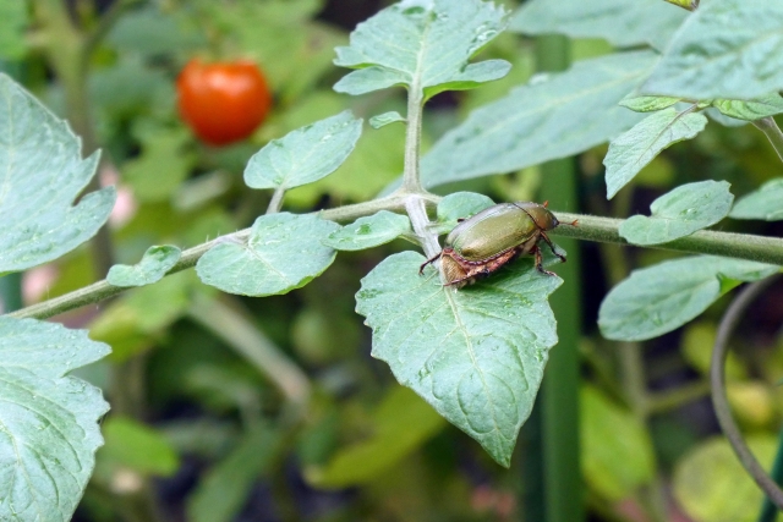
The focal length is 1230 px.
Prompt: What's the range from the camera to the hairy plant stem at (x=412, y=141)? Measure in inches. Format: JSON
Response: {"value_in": 8}

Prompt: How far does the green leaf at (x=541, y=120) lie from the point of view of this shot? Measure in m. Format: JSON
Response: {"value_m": 0.27}

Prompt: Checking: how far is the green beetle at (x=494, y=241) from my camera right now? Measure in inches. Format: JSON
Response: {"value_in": 8}

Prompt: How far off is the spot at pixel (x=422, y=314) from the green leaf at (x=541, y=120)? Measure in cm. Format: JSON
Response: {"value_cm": 10}

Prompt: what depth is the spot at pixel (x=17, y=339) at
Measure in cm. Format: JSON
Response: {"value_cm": 19}

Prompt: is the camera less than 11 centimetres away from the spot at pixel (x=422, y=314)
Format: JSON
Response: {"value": false}

